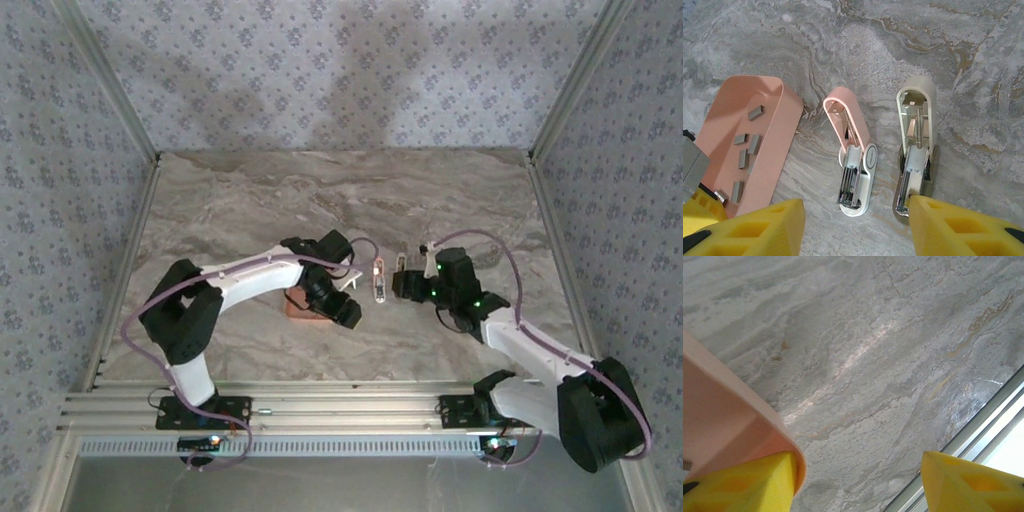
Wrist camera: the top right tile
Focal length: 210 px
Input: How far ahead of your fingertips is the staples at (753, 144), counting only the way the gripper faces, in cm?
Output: 17.0
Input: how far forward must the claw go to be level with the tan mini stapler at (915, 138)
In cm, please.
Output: 6.8
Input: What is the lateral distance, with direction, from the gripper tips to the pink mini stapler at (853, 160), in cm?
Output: left by 0.1
